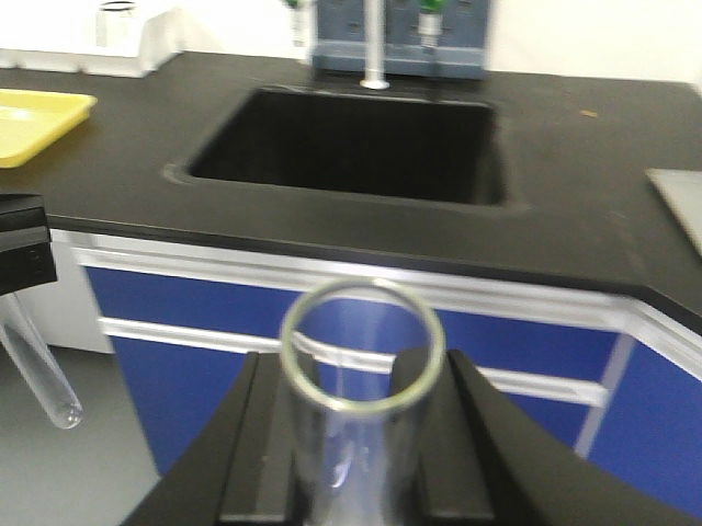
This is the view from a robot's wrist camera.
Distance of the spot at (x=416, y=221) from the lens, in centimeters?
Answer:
75.1 centimeters.
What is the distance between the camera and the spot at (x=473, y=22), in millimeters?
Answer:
1172 millimeters.
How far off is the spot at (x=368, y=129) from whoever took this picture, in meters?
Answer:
1.139 meters.
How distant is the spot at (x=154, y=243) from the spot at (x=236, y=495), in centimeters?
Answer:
71.5 centimeters.
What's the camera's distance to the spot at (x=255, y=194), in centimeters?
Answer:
79.5 centimeters.
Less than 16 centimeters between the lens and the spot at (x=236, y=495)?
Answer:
Yes.
